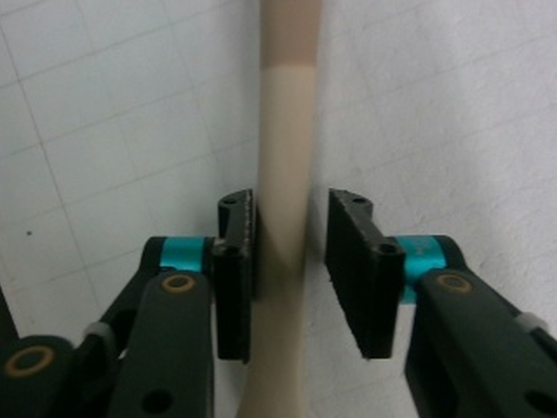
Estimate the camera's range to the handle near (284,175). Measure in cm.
Roughly 8.9 cm from the viewpoint.

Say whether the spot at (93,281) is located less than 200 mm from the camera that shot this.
Yes

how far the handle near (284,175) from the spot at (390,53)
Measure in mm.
~49 mm

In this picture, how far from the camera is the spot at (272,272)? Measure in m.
Depth: 0.088 m.

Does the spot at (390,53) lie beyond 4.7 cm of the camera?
Yes

